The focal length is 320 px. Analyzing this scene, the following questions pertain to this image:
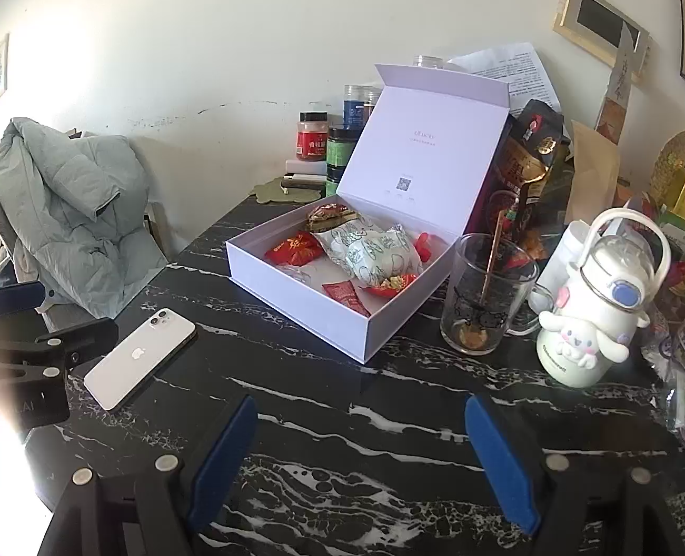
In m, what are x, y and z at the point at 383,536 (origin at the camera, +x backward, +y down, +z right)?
(-0.177, 0.185, 0.027)

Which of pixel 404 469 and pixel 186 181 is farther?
pixel 186 181

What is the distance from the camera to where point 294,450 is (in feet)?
0.78

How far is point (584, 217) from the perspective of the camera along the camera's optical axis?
414mm

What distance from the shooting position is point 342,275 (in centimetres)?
42.7

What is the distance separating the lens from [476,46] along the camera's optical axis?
48.8cm

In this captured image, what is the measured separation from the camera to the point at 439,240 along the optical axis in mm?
447

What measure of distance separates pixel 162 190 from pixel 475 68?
91.0 cm

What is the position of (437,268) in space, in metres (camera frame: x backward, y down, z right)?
(-0.385, -0.013, 0.115)

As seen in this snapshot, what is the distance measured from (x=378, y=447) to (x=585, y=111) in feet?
2.40

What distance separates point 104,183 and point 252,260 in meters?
0.66

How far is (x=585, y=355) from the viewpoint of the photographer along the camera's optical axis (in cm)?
23.3

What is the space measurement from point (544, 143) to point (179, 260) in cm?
56.4

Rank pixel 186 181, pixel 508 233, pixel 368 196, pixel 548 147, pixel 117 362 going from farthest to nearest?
1. pixel 186 181
2. pixel 368 196
3. pixel 508 233
4. pixel 548 147
5. pixel 117 362

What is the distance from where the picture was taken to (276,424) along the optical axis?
25.6 cm

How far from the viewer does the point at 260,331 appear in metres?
0.35

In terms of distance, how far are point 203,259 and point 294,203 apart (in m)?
0.24

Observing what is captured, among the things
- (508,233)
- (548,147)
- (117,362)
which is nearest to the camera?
(117,362)

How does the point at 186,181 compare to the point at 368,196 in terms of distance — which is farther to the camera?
the point at 186,181

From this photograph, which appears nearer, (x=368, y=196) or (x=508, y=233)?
(x=508, y=233)

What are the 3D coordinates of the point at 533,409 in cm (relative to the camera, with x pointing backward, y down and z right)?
(-26.5, 12.9, 19.2)

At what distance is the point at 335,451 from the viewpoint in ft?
0.78

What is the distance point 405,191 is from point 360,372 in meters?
0.29
